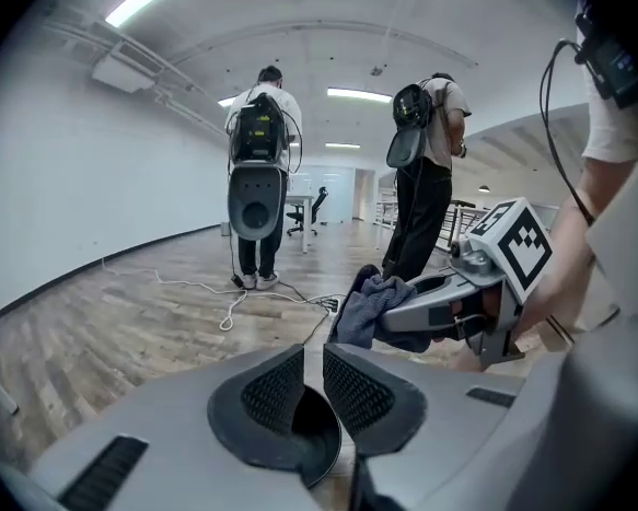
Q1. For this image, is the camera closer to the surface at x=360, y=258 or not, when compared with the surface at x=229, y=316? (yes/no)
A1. no

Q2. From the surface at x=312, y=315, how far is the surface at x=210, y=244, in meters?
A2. 2.44 metres

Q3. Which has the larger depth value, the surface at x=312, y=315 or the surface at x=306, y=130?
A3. the surface at x=306, y=130

